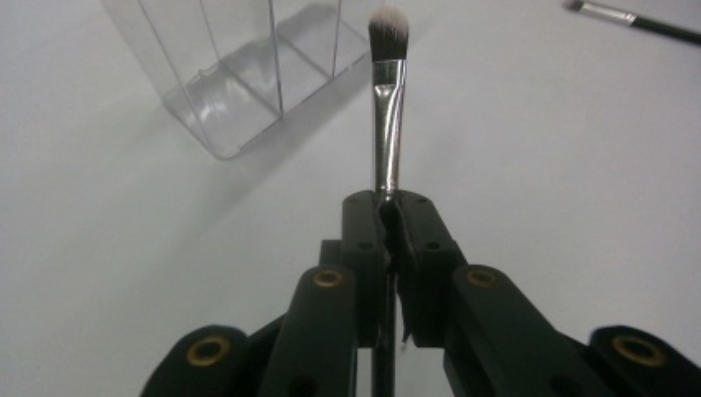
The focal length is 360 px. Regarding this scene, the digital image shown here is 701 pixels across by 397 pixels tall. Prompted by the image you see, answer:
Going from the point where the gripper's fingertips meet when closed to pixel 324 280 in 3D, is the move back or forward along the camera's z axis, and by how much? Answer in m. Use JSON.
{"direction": "back", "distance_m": 0.043}

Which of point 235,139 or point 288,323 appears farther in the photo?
point 235,139

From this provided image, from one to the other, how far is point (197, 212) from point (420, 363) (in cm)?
13.0

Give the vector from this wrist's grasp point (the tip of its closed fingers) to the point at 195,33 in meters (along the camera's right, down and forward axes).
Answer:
(-0.063, -0.064, 0.009)

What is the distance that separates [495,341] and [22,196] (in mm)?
219

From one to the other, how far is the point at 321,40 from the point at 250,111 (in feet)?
0.23

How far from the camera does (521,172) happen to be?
212 mm

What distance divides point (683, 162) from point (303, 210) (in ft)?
0.80

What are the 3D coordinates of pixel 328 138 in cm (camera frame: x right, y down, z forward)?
(-1.3, -3.5, 20.6)

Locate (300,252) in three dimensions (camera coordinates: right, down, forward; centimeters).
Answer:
(-2.5, 2.7, 17.9)

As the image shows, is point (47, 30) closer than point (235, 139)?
No

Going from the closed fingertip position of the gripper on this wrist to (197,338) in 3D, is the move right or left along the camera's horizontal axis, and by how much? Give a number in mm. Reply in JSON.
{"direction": "left", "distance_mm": 35}

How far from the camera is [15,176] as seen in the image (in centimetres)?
17.7

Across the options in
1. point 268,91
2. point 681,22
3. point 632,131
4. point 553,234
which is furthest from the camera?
point 681,22

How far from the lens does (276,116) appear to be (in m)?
0.20

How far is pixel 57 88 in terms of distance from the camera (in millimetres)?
199

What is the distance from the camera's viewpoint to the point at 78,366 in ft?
0.49

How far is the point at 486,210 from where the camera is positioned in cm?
19.9

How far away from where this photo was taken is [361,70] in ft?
0.75

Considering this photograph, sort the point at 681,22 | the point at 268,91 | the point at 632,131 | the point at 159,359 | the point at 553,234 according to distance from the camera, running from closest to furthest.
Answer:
1. the point at 159,359
2. the point at 268,91
3. the point at 553,234
4. the point at 632,131
5. the point at 681,22

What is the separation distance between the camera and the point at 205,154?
19.4 centimetres

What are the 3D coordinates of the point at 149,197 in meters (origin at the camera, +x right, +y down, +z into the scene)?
(-0.102, -0.001, 0.181)

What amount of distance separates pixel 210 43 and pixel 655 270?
9.80 inches

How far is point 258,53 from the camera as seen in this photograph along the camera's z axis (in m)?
0.15

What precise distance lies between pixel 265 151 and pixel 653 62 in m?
0.29

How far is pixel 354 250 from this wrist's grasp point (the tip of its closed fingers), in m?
0.04

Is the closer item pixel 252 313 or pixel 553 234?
pixel 252 313
